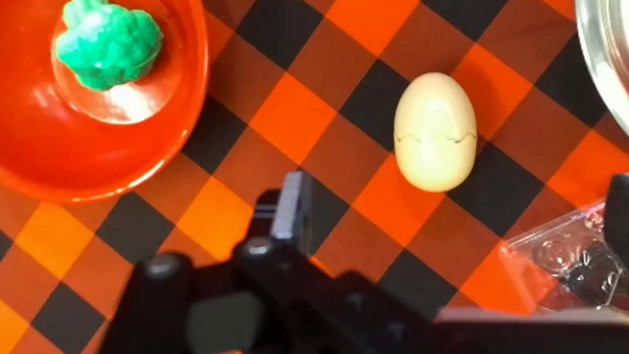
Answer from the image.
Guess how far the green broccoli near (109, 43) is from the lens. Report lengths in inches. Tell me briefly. Estimated at 11.6in.
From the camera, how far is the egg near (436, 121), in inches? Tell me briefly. 11.1in.
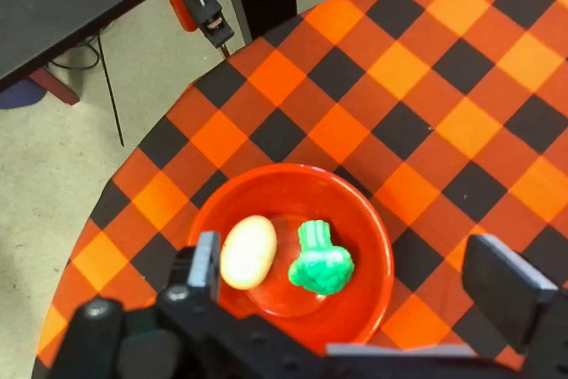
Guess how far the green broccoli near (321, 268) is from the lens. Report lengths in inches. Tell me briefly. Estimated at 13.1in.
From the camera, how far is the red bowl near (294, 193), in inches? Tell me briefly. 15.4in.
